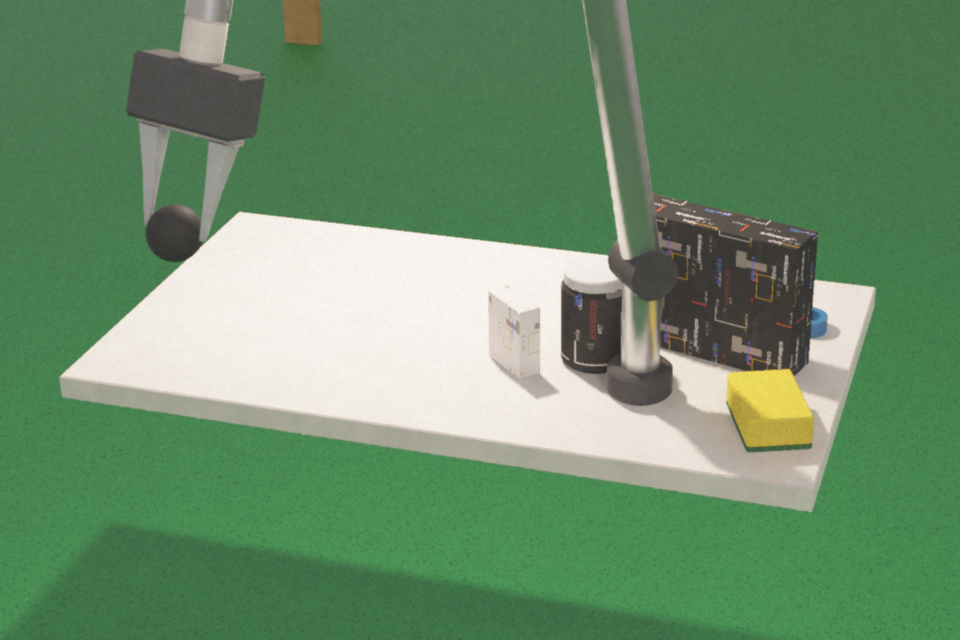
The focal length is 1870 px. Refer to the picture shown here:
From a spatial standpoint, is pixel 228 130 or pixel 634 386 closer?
pixel 228 130

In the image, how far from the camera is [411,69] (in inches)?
201.06

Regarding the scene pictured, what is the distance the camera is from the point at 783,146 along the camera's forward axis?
4.554 meters

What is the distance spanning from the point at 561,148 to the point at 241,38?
1258mm

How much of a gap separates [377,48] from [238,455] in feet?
7.329

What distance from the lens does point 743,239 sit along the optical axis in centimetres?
209.6

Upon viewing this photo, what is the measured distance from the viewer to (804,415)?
1.990 metres

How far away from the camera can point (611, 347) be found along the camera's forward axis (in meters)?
2.145

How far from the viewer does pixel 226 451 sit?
329.3 centimetres

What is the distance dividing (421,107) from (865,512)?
2.108m

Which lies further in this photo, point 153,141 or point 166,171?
point 166,171

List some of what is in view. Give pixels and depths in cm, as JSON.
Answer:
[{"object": "sponge", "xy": [769, 411], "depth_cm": 199.8}]

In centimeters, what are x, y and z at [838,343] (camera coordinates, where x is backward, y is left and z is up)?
(-222.2, -42.5, -2.8)

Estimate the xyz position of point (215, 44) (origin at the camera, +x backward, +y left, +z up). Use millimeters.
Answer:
(-1771, 250, 260)

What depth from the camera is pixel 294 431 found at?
2.109 metres

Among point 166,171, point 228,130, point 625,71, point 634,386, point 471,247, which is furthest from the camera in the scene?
point 166,171

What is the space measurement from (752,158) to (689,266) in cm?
239.5

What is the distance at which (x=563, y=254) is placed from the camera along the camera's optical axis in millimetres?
2460
